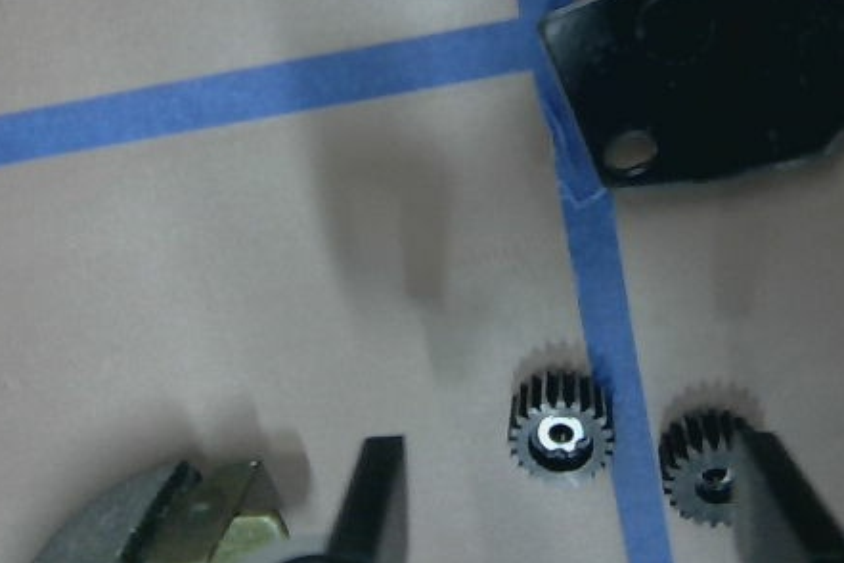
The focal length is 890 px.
Input: find the forward offset of the small dark toothed bearing gear located at x=559, y=433 from the fingertips along the gripper's axis
A rough figure will do. Reply in plain English.
Output: The small dark toothed bearing gear located at x=559, y=433: 24 mm.
